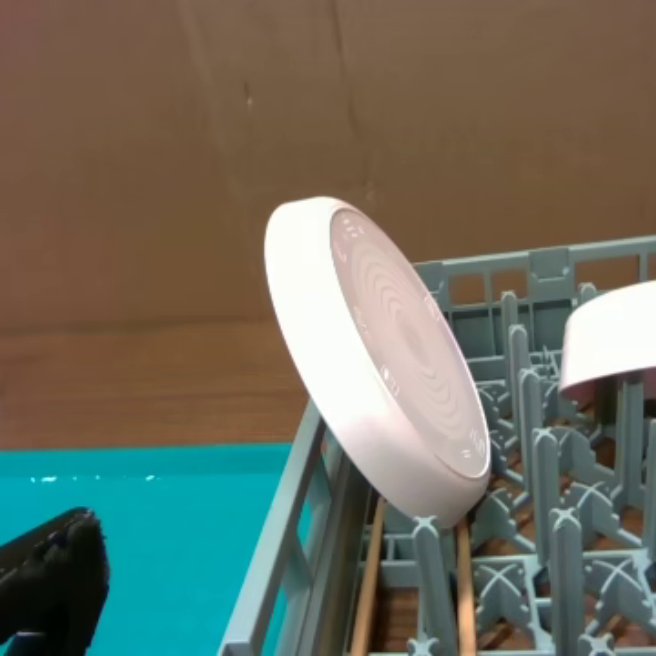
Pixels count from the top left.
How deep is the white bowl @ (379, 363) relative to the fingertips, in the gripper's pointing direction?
14.3 centimeters
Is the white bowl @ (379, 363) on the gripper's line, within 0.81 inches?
No
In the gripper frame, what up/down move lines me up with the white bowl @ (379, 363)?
4.4 centimeters down
